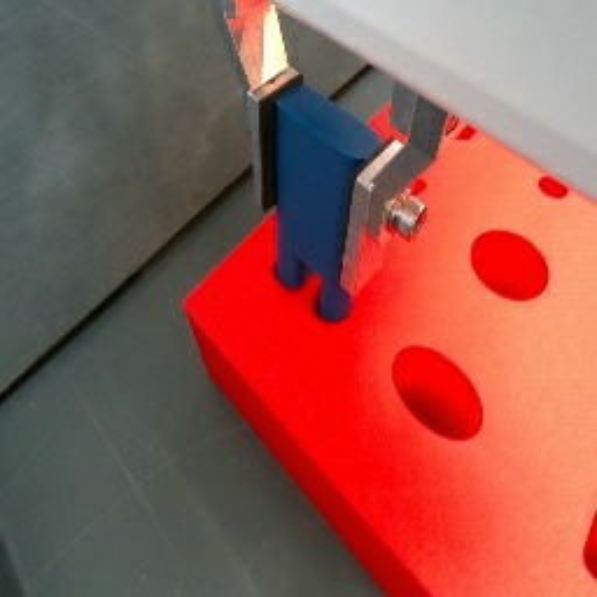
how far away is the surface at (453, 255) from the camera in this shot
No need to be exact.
181mm
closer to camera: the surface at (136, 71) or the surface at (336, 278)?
the surface at (336, 278)
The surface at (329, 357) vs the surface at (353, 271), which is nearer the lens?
the surface at (353, 271)
